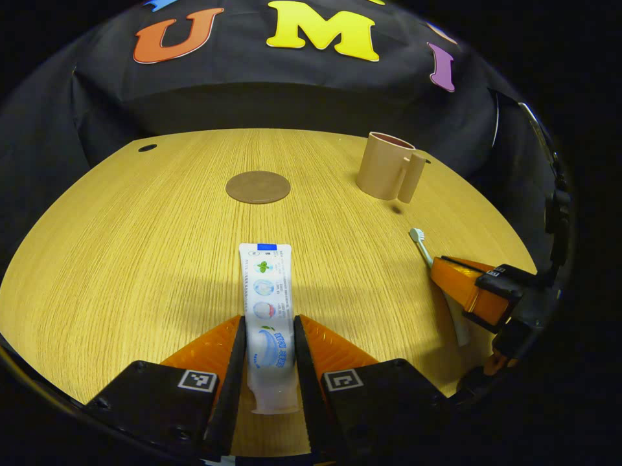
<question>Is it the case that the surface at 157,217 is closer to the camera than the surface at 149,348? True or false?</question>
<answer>false</answer>
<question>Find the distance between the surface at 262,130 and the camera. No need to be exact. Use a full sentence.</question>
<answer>From the lens, the surface at 262,130 is about 0.52 metres away.</answer>
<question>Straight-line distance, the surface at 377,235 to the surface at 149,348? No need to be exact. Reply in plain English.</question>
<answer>Straight-line distance, the surface at 377,235 to the surface at 149,348: 0.27 metres.</answer>
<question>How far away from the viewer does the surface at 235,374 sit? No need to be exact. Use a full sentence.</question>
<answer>In this image, the depth of the surface at 235,374 is roughly 0.07 metres.</answer>
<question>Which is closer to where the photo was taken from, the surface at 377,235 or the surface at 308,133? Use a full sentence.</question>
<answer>In the comparison between the surface at 377,235 and the surface at 308,133, the closer to the camera is the surface at 377,235.</answer>
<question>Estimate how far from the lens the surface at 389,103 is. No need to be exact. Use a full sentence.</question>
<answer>The distance between the lens and the surface at 389,103 is 0.52 metres.</answer>
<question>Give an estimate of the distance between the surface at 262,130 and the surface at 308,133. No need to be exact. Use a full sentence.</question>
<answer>The 3D distance between the surface at 262,130 and the surface at 308,133 comes to 0.13 metres.</answer>
